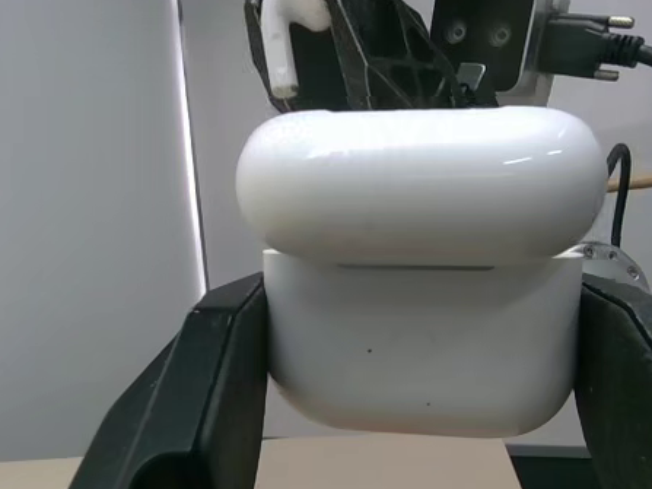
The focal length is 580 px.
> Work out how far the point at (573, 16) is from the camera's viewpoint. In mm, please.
201 mm.
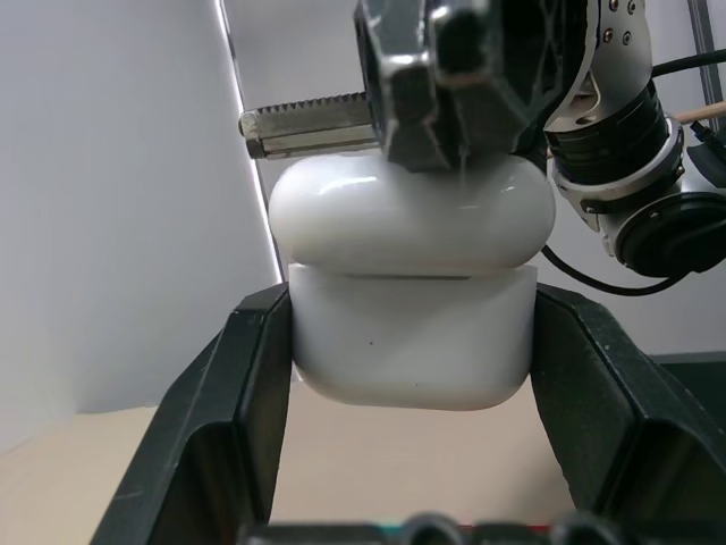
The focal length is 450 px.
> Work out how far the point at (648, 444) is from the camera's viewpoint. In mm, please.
58 mm.
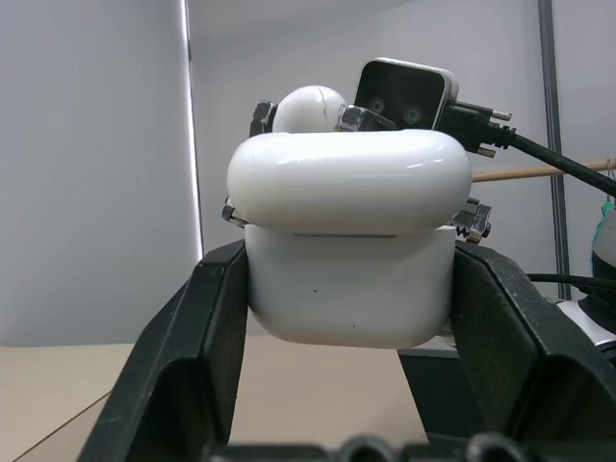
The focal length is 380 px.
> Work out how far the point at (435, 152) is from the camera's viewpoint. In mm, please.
72 mm.
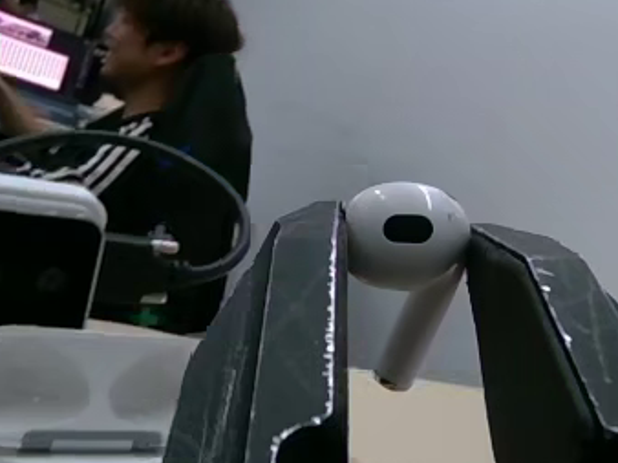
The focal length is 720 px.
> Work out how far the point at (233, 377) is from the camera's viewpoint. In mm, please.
64 mm.
